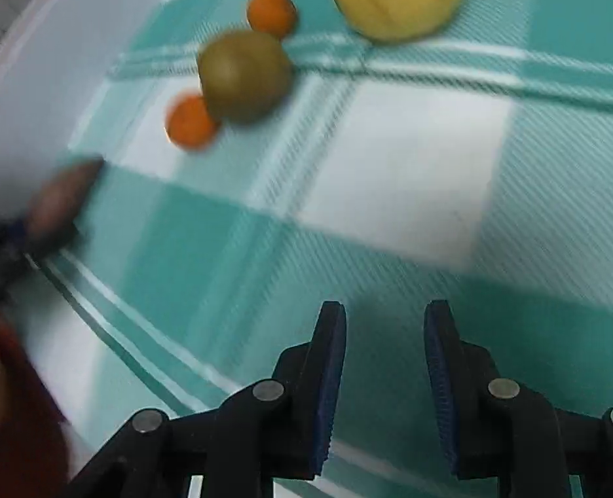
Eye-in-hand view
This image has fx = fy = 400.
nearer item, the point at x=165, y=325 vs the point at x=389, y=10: the point at x=389, y=10
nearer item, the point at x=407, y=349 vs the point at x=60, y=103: the point at x=407, y=349
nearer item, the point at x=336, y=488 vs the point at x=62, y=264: the point at x=336, y=488
